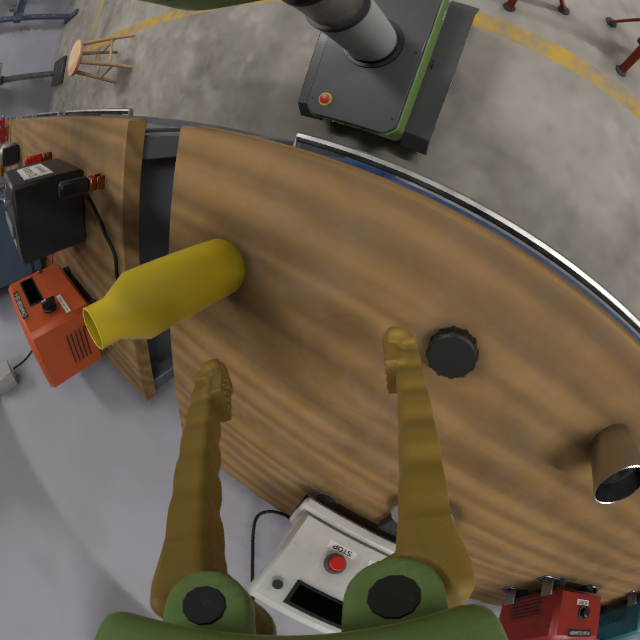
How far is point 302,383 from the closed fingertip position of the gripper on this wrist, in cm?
18.4

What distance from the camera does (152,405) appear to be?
73.8cm

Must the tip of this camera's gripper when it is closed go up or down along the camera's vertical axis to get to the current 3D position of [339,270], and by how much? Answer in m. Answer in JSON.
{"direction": "up", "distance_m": 0.069}

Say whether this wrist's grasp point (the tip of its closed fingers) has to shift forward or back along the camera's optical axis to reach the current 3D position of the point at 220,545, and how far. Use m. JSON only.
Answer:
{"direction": "back", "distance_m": 0.112}

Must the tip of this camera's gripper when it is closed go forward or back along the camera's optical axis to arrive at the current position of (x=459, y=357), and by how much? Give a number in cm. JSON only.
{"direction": "forward", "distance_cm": 5.0}

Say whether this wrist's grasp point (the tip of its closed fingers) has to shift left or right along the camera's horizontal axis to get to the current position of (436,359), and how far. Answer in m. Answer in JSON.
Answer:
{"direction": "right", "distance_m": 0.107}

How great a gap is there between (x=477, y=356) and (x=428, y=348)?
43mm

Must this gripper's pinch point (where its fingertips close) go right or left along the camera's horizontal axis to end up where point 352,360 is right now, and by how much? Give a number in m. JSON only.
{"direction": "right", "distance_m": 0.042}

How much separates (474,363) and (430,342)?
0.04m

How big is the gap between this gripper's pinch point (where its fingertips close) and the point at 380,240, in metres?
0.12

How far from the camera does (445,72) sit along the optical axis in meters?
0.62

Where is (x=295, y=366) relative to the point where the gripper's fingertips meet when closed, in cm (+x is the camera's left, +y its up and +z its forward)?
(2.0, -2.9, 16.9)

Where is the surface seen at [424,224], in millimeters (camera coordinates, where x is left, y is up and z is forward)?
(-80, 73, 207)

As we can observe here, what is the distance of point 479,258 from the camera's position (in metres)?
0.20

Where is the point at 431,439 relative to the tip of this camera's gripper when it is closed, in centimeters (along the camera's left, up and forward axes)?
(-4.1, -0.9, -9.5)

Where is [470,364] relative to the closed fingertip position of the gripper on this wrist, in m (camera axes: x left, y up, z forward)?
(-0.133, -0.012, 0.048)

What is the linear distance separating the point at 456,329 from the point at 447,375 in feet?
0.14

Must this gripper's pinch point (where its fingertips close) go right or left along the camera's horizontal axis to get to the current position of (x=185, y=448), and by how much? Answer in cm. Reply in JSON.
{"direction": "left", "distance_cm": 4.0}

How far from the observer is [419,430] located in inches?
3.20

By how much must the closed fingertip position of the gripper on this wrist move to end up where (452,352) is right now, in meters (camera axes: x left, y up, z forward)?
(-0.117, -0.001, 0.052)
